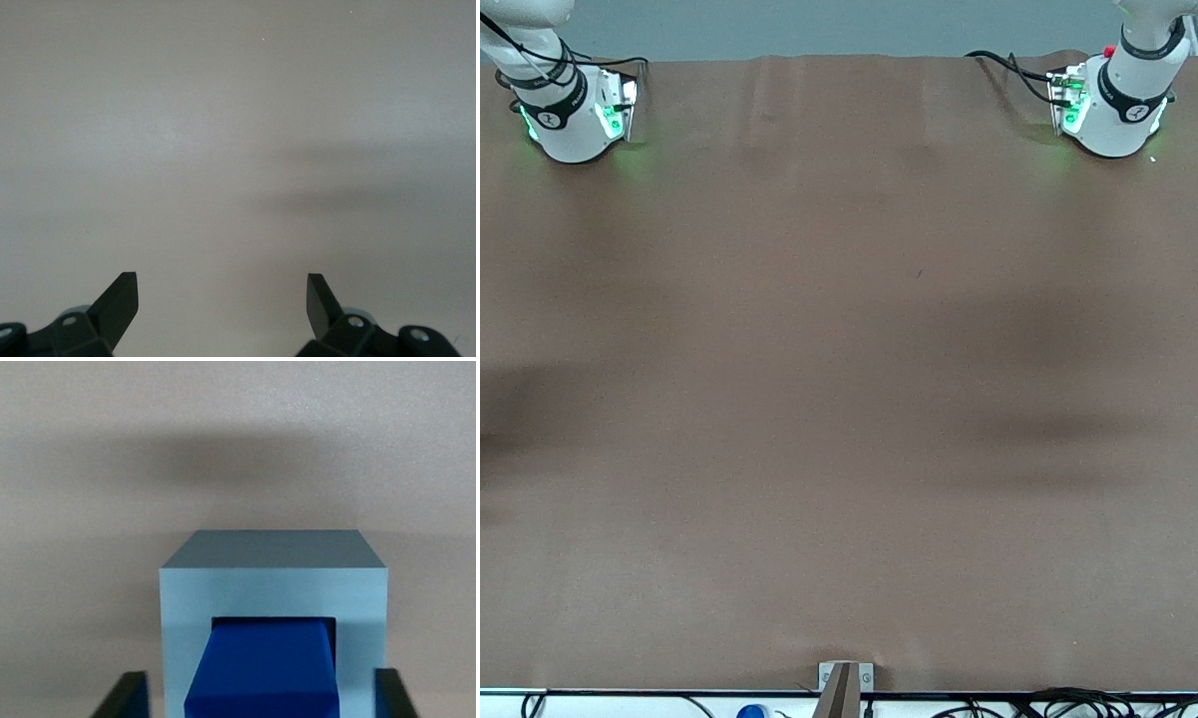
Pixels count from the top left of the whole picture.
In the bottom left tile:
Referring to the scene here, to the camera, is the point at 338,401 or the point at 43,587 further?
the point at 43,587

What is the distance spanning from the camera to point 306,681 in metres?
0.154

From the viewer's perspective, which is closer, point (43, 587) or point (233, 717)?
point (233, 717)

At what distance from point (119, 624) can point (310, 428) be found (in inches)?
6.06

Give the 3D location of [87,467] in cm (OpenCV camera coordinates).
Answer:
(-8.1, -3.9, 27.4)

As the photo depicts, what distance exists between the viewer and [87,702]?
30.0cm

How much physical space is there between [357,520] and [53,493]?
16.7 centimetres

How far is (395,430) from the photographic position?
253mm

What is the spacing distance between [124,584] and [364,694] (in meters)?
0.147

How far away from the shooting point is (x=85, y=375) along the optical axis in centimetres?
26.4

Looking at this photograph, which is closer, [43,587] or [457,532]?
[457,532]

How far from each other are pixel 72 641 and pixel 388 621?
0.592 feet

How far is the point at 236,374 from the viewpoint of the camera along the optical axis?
0.256 m

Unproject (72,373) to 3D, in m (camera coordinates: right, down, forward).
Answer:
(-0.087, -0.089, 0.265)

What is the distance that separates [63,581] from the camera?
28.8 centimetres

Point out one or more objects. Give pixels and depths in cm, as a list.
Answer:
- small bright-blue plastic block (263, 709): 14.6 cm
- matte gray box (271, 581): 19.4 cm

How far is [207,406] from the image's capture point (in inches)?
10.27

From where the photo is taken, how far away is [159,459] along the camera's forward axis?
10.59 inches
